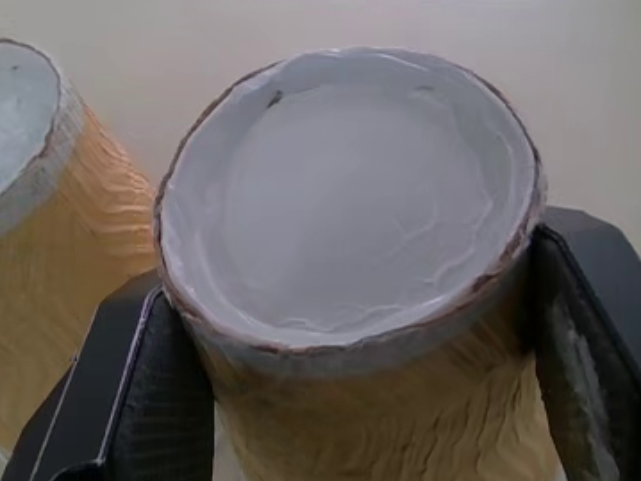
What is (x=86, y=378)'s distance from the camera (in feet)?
0.230

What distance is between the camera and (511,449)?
0.093 metres

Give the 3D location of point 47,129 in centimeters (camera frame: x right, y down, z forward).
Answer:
(-4.3, -1.7, 10.8)

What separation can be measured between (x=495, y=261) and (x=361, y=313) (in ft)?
0.050

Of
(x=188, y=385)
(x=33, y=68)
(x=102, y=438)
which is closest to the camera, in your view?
(x=102, y=438)

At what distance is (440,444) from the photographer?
8.5cm

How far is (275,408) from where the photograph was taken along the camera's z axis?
0.082m

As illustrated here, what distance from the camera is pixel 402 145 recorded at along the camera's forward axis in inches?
3.61

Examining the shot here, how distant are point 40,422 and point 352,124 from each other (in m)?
0.054

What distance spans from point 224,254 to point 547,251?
3.8 cm

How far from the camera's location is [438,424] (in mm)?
83

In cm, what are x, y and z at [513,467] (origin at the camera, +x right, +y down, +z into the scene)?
(2.6, 3.0, 9.6)

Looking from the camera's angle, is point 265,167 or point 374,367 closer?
point 374,367

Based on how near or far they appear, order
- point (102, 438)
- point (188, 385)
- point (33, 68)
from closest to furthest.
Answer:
1. point (102, 438)
2. point (188, 385)
3. point (33, 68)

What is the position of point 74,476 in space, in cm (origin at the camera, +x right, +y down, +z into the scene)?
(-2.1, 2.0, 6.1)

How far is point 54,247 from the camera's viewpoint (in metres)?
0.110

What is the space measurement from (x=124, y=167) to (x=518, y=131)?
0.075 m

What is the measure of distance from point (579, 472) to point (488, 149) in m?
0.038

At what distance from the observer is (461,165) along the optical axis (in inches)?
3.42

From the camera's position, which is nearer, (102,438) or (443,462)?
(102,438)

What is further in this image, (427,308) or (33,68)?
(33,68)

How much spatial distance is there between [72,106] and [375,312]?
67 millimetres

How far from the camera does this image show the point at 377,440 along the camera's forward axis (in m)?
0.083
